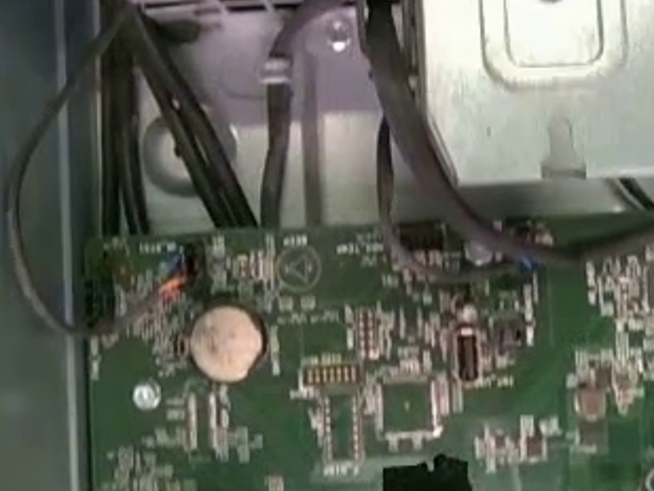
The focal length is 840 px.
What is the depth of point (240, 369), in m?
0.227
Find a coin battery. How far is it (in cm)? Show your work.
Location: (225, 339)
Edges: (203, 372), (249, 311)
Span in the image = sqrt((249 - 203)^2 + (372 - 311)^2) = 76 px
Real span: about 2.1 cm
Depth = focal length * real span / span in the image = 840 * 2.1 / 76 = 23.2 cm
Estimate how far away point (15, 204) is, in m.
0.195
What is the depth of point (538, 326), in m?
0.234
